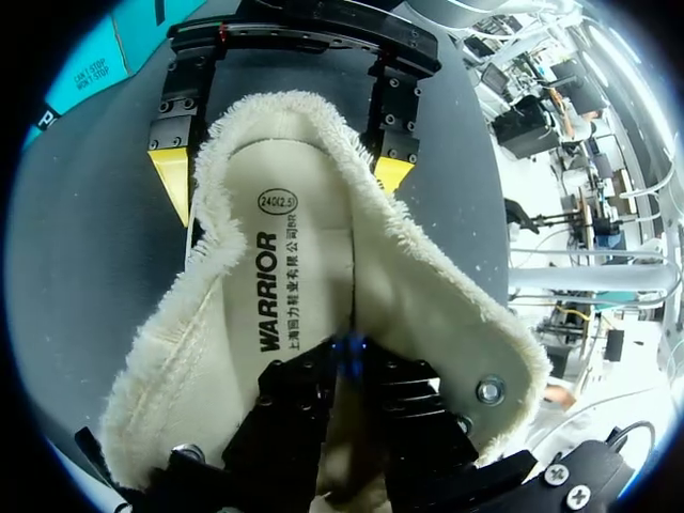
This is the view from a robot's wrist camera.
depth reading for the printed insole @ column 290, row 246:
90mm
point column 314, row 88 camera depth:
119mm
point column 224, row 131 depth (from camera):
60mm
